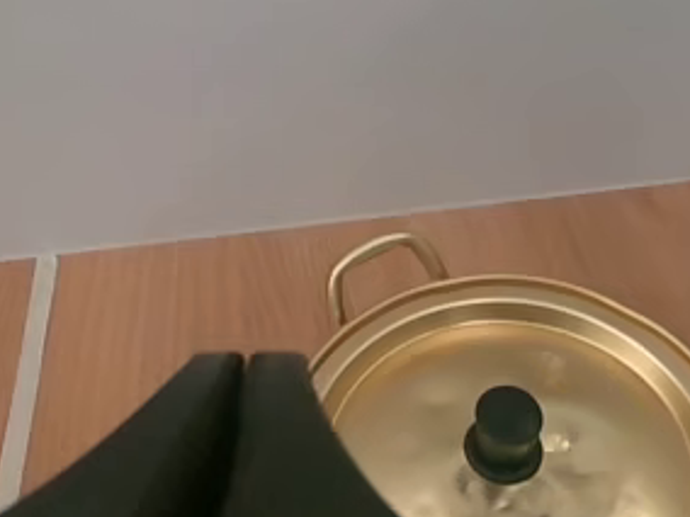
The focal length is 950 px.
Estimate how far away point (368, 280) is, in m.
0.51
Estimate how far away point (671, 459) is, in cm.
34.0
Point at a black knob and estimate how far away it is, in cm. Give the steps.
Position in the image: (504, 445)
Edges: (504, 387), (504, 481)
Span in pixels = 481 - 387 = 94 px
Physical span: about 3.4 cm
Depth = focal length * physical span / span in pixels = 950 * 3.4 / 94 = 34.4 cm
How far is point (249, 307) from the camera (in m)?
0.51
